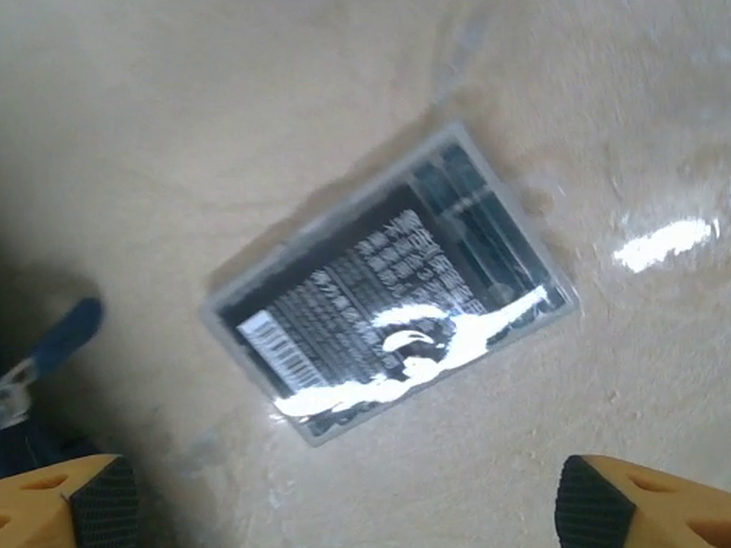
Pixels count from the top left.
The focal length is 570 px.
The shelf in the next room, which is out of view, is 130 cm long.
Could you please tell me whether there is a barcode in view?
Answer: Yes, there is.
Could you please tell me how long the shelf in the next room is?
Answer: The shelf in the next room is 130 cm long.
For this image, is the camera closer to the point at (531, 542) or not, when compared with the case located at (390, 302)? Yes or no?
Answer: No
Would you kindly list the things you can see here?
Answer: I can see a transparent case with a dark label, a partly visible blue object, two gripper fingers and a beige surface.
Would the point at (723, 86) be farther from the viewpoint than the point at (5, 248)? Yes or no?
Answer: No
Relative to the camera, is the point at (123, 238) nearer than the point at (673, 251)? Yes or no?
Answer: No
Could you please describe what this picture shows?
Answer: A clear plastic case with a dark, printed label lies on a shiny beige surface, with a blue object at the left edge and the gripper's two fingers at the bottom corners.
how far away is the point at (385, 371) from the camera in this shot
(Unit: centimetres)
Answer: 16.8 cm
